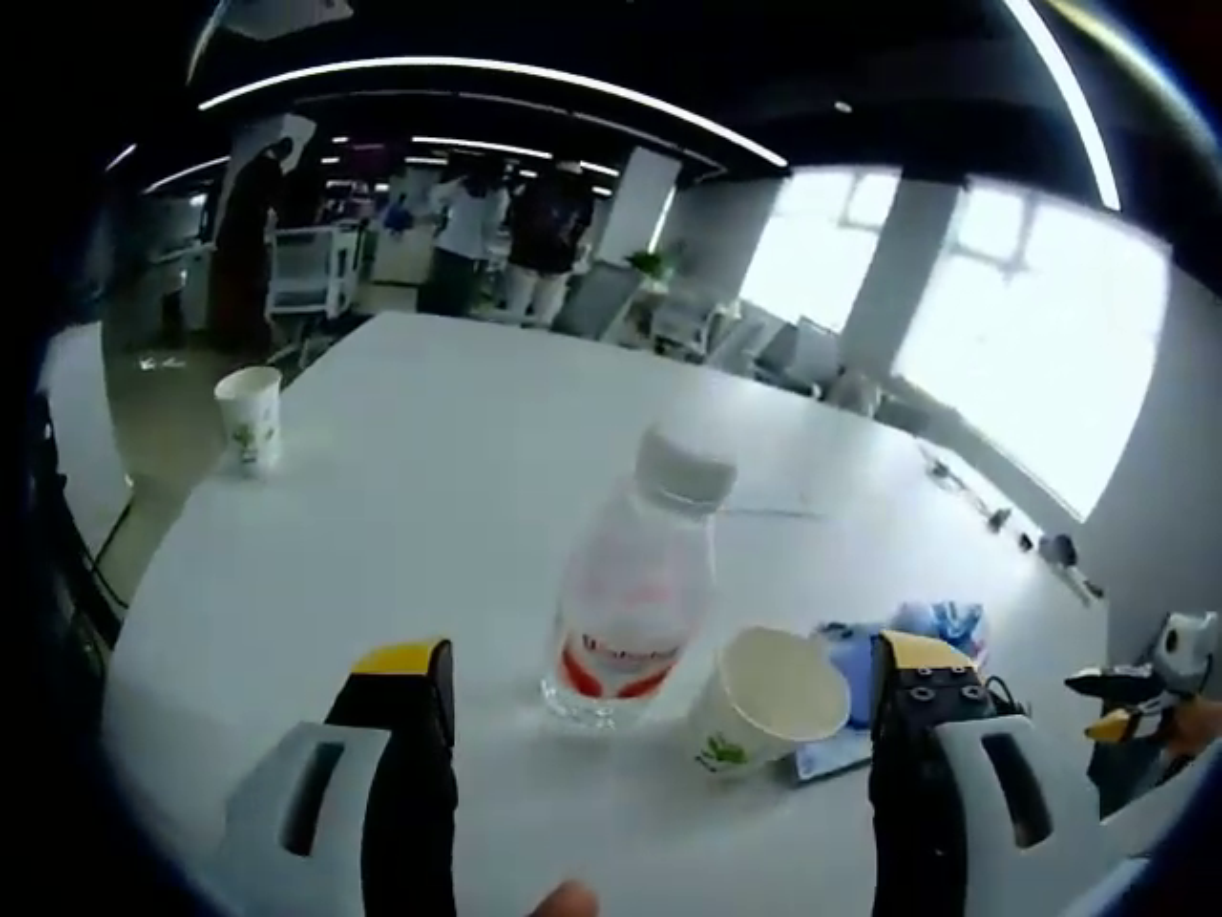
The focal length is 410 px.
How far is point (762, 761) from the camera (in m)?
0.159
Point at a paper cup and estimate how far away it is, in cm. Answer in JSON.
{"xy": [774, 696], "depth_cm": 19.0}
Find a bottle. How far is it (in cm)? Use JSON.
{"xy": [634, 602], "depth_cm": 12.8}
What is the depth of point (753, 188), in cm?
400.2
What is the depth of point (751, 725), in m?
0.145
